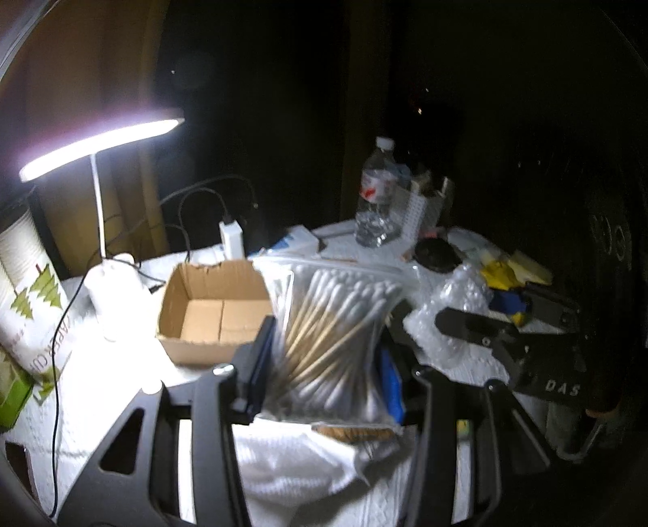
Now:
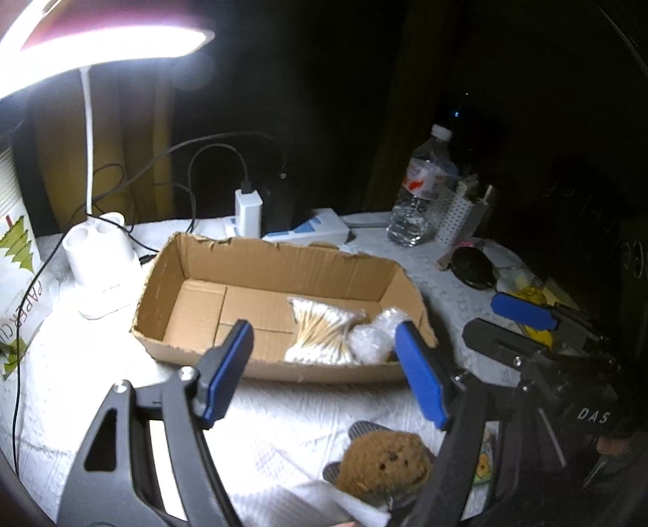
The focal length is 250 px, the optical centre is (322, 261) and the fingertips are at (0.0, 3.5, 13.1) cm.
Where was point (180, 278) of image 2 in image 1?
[185, 299]
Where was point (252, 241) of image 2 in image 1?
[238, 262]
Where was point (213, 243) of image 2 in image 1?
[207, 267]
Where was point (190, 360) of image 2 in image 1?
[203, 355]
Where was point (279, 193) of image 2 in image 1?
[254, 221]
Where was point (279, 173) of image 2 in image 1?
[252, 204]
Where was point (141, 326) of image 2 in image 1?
[163, 332]
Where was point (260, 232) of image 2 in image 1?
[244, 254]
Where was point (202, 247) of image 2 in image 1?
[199, 272]
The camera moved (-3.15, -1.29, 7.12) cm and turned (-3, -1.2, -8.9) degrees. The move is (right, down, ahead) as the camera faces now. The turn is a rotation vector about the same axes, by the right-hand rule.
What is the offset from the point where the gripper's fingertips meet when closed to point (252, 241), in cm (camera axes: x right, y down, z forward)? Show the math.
Same point in image 1: (238, 262)
Lens distortion: small
Corrected for the turn = (238, 262) rotated by (3, 1.2, 8.9) degrees = (245, 236)
Parallax in x = 245 − 252 = -7 px, too small to triangulate
Depth by eye ≈ 24.9 cm
Right of the camera ≈ -7.2 cm
Down from the camera ≈ -2.0 cm
From the fingertips = (right, down, depth) − fingertips = (-7.2, -2.0, 24.9) − (0.0, 3.5, 13.1) = (-7.2, -5.5, 11.8) cm
If I closed now, would that point be between the fingertips? no
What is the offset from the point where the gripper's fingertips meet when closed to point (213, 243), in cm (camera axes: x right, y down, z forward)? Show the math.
Same point in image 1: (207, 267)
Lens distortion: small
Corrected for the turn = (207, 267) rotated by (3, 1.2, 8.9) degrees = (215, 237)
Parallax in y = 237 − 243 = -6 px, too small to triangulate
Depth by eye ≈ 24.4 cm
Right of the camera ≈ -11.5 cm
Down from the camera ≈ -1.9 cm
From the fingertips = (right, down, depth) − fingertips = (-11.5, -1.9, 24.4) − (0.0, 3.5, 13.1) = (-11.5, -5.4, 11.3) cm
If I closed now, would that point be between the fingertips? no
